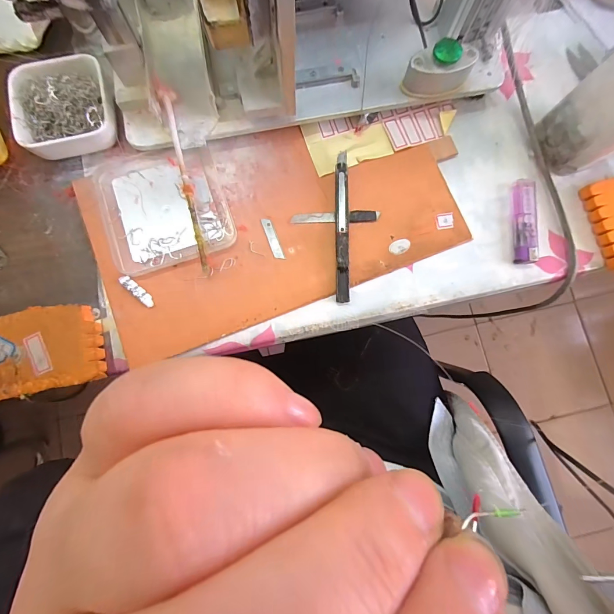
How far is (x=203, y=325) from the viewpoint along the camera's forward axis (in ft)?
0.95

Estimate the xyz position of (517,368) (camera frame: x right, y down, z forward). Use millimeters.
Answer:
(591, 173, 938)

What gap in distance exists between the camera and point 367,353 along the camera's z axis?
0.40 m

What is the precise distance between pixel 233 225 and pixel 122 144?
134mm

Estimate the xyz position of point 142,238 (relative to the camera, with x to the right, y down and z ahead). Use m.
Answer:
(-0.148, -0.062, 0.302)

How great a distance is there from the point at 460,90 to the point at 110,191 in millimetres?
333

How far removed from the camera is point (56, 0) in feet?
0.70

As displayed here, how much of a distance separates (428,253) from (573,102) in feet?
0.52

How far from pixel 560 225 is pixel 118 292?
400 mm

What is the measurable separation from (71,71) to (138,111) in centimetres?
7.7

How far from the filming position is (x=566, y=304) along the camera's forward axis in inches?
38.33

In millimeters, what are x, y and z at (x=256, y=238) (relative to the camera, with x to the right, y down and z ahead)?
(-46, -62, 304)

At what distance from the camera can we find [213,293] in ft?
0.97

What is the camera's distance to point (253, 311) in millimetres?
292

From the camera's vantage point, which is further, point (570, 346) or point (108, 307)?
point (570, 346)

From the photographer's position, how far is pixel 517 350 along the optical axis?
94.4 cm

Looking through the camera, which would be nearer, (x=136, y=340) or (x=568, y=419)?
(x=136, y=340)

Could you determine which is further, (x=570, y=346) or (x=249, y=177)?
(x=570, y=346)

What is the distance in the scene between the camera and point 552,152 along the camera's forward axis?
0.31 metres

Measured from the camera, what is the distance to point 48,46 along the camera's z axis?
1.110 ft

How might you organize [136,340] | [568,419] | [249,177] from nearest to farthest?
[136,340] → [249,177] → [568,419]

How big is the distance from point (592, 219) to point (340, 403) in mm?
297

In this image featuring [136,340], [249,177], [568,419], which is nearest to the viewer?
[136,340]
